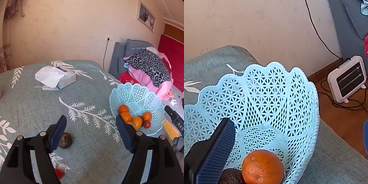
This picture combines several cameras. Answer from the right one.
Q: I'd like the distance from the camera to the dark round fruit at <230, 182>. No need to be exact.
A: 0.18 m.
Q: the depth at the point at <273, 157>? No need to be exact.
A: 0.18 m.
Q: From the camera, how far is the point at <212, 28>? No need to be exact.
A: 1.24 m.
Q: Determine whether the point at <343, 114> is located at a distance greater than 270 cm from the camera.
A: No.
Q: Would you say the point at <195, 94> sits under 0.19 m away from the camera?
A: No.
